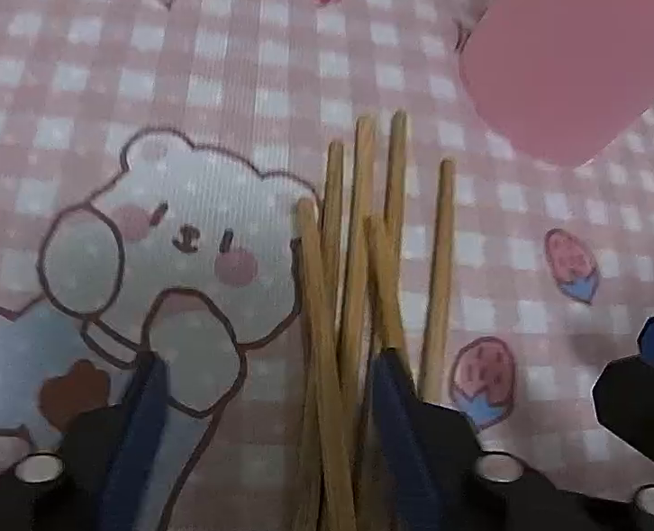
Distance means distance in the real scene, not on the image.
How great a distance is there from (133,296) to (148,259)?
0.039 feet

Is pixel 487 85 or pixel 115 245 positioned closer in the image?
pixel 115 245

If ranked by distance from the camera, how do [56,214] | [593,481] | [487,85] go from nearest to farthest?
[56,214], [593,481], [487,85]

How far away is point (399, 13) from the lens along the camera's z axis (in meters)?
0.231

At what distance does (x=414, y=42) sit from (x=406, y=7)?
0.076ft

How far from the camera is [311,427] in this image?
0.149 meters

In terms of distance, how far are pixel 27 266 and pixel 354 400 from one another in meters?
0.099

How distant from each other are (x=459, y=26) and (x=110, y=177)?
0.177m

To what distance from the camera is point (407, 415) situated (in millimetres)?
99

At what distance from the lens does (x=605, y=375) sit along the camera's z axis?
11.1 cm

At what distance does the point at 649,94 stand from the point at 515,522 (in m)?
0.179

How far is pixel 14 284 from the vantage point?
0.451 ft

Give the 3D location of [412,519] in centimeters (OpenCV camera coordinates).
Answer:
(1.4, 4.1, 8.3)

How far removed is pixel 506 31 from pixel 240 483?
7.26 inches

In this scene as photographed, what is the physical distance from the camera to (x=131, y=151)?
0.541 feet

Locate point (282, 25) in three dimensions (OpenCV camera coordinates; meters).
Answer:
(-0.016, -0.095, 0.206)

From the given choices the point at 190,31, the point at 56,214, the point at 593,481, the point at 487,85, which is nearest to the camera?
the point at 56,214

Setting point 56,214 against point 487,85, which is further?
point 487,85

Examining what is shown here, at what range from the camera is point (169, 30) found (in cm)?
18.8

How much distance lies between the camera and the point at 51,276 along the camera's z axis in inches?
5.60

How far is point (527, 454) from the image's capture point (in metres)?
0.167

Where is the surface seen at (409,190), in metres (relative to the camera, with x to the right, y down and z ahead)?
(0.029, -0.026, 0.193)

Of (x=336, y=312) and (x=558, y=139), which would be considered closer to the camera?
(x=336, y=312)
